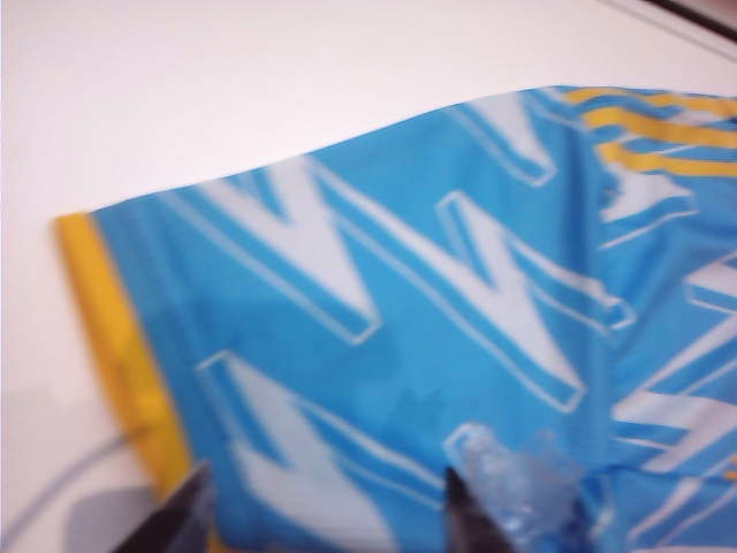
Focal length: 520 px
Prompt: Depth check: which is nearer the camera, the surface at column 29, row 523 or the surface at column 354, row 91?
Response: The surface at column 29, row 523

Prompt: Depth of the surface at column 70, row 229 from the viewer? (Unit: centimetres)
Response: 17.0 cm

Prompt: depth from camera for the surface at column 616, row 82
(Unit: centimetres)
Response: 29.1 cm

Prompt: What's the distance from my viewpoint to the surface at column 69, row 54? (Unit: centimetres)
Response: 18.7 cm

